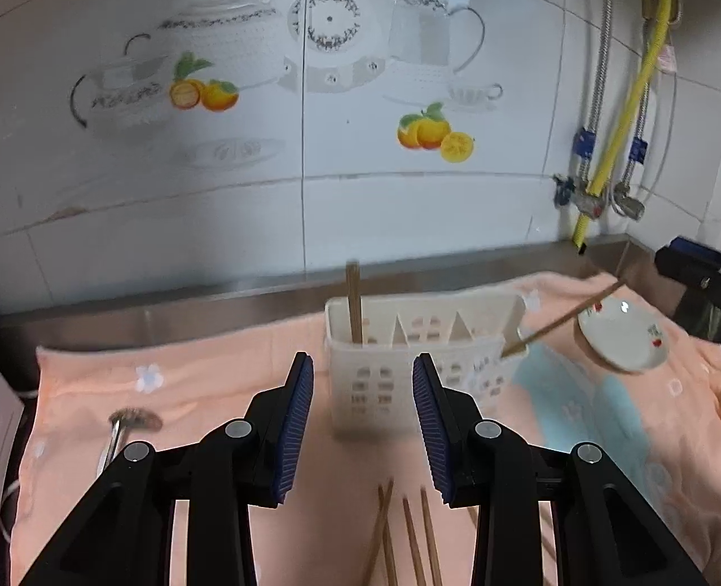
Operator: From where this photo was taken, how far away is the surface at x=401, y=530? (in m) Format: JSON
Robot: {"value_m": 0.262}
Operator: The surface at x=549, y=194 is further than the surface at x=209, y=175 by how much? (in m) Format: JSON
Robot: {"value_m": 0.147}
Operator: For this image, determine the depth of the surface at x=364, y=519. (in m) Format: JSON
Robot: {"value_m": 0.271}
Operator: how far away is the surface at x=283, y=548 from the camera in this shot
(in m) Format: JSON
Robot: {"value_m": 0.240}
